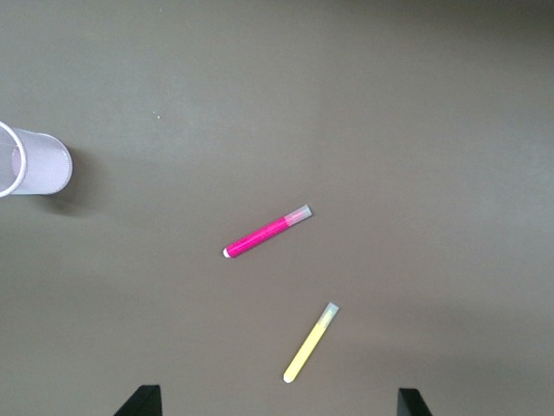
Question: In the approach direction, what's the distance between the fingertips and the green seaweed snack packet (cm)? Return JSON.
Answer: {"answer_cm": null}

Question: Give the pixel coordinates of the yellow pen. Return JSON.
Answer: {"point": [310, 344]}

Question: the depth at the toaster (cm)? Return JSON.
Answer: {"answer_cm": null}

Question: At which pixel can you see a magenta pen, and how far away, in cm? Return JSON.
Answer: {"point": [268, 233], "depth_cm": 55.2}

